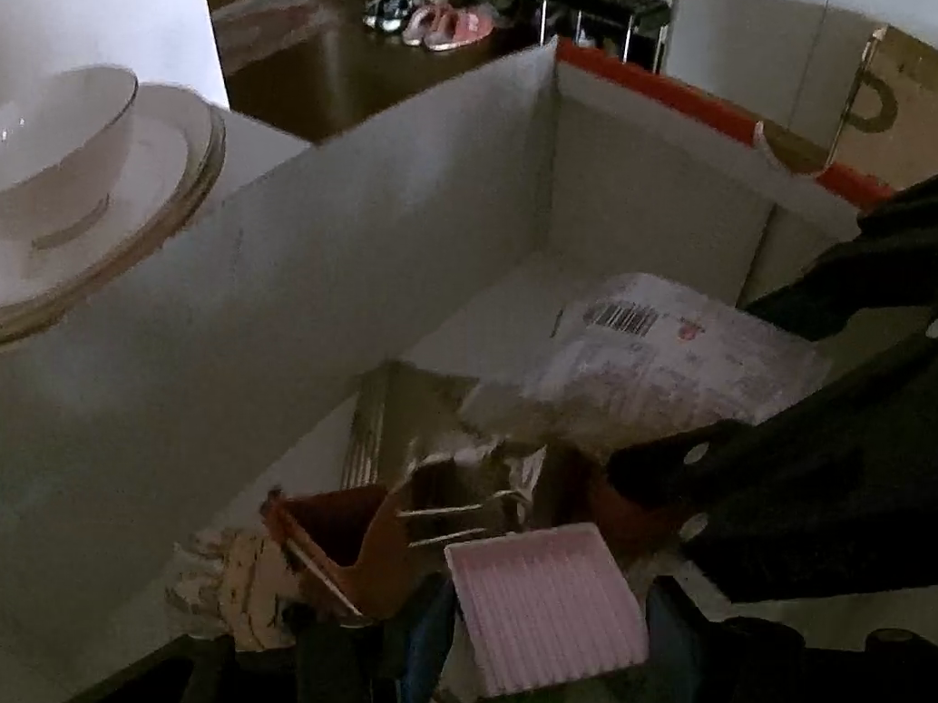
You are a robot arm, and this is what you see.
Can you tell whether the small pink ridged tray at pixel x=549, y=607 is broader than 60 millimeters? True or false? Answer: false
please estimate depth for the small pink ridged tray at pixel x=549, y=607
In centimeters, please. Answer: 15.2 centimeters.
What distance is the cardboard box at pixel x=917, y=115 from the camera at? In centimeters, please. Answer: I'd estimate 125.3 centimeters.
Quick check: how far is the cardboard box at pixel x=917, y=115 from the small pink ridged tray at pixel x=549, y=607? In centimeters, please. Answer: 156.4 centimeters
